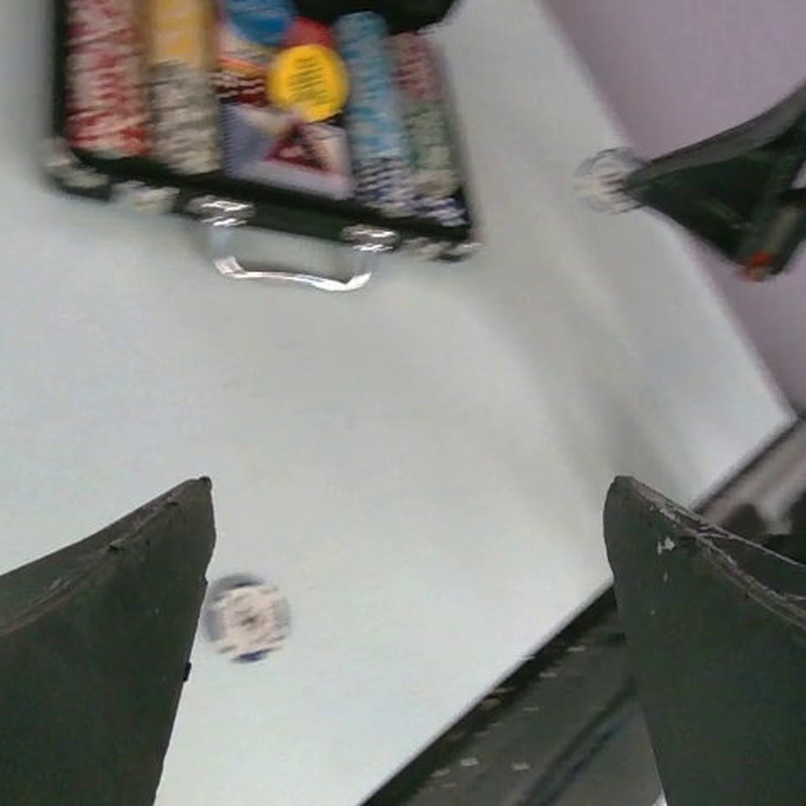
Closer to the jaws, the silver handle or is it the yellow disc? The silver handle
